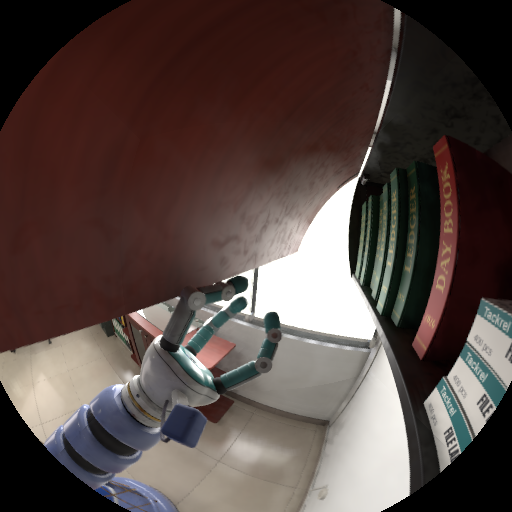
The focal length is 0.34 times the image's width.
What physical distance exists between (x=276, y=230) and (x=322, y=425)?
5.802 ft

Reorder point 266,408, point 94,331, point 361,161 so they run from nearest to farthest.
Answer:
1. point 361,161
2. point 266,408
3. point 94,331

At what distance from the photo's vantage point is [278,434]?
2.861ft

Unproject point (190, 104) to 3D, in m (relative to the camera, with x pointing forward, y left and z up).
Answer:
(0.069, 0.039, 0.090)

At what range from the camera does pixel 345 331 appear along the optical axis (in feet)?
2.75

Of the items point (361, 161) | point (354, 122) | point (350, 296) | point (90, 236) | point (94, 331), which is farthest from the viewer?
point (94, 331)

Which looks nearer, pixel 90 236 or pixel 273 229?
pixel 90 236

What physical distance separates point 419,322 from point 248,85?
15.06 inches

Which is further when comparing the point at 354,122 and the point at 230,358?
the point at 230,358

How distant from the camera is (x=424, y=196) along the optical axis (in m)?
0.16

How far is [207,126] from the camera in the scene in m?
0.09

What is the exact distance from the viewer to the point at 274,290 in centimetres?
100.3

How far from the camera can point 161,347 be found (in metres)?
0.12

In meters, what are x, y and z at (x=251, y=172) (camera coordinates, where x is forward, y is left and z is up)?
(0.165, 0.005, 0.087)

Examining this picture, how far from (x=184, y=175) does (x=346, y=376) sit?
4.339 feet

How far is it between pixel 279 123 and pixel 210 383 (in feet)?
0.86

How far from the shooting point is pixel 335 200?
2.653 feet

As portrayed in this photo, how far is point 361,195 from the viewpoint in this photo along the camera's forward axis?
572 millimetres

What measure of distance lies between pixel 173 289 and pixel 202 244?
0.174 feet

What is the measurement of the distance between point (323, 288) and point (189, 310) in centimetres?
87.2

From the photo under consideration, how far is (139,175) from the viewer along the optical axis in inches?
2.97

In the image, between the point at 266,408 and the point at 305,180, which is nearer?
the point at 305,180

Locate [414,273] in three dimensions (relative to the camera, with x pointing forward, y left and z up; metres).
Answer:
(0.186, -0.247, -0.027)
